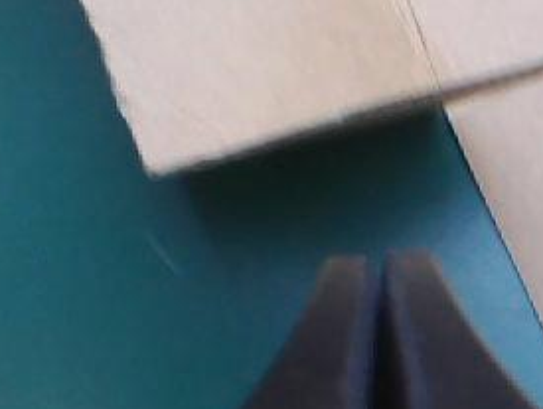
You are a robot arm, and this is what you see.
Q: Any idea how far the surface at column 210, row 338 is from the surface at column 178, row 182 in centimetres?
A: about 4.7 cm
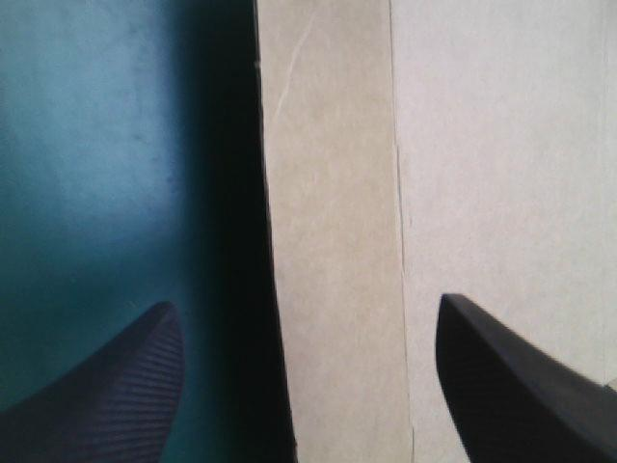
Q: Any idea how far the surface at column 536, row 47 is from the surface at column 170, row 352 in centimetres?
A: about 26.6 cm
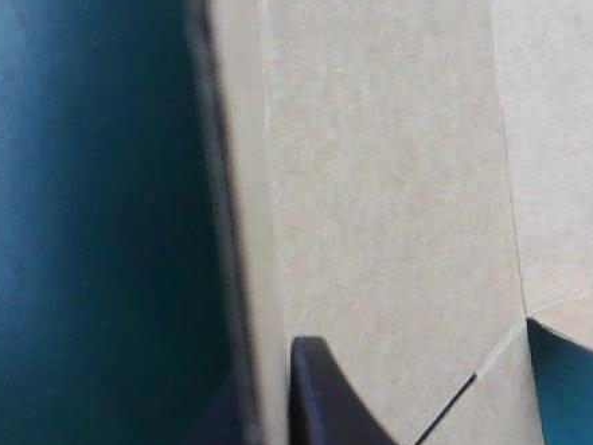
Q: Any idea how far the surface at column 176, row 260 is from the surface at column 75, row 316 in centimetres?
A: about 4.5 cm
